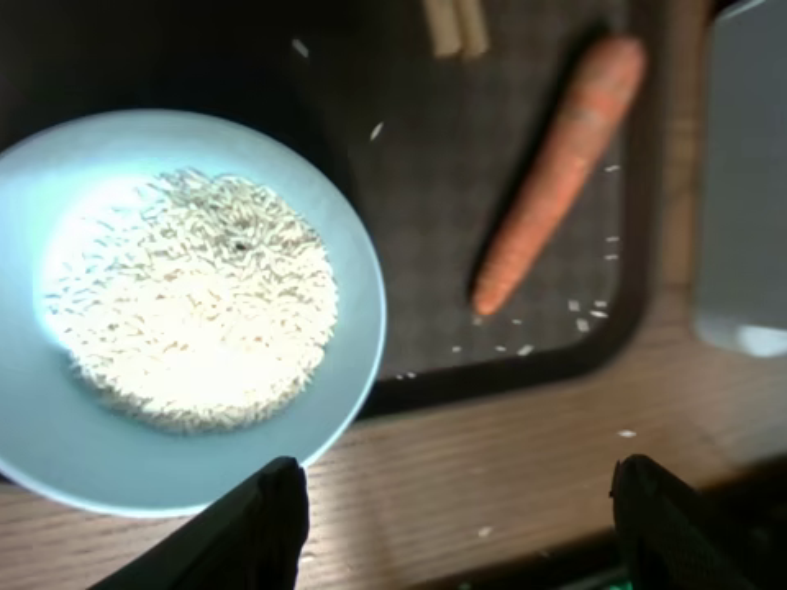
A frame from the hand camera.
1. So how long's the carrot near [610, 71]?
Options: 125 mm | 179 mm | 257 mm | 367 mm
125 mm
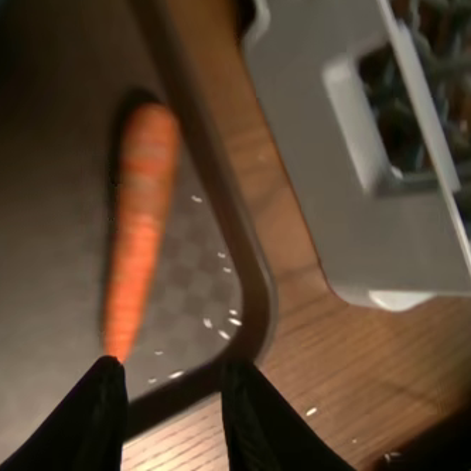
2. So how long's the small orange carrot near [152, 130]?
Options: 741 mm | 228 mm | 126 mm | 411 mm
126 mm
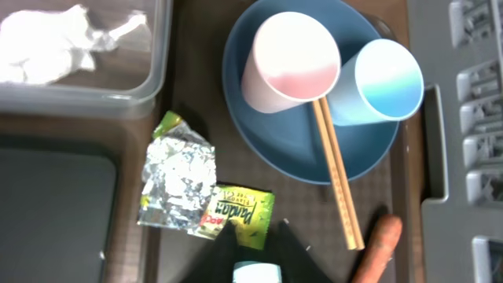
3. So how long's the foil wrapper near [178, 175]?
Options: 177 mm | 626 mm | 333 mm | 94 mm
94 mm
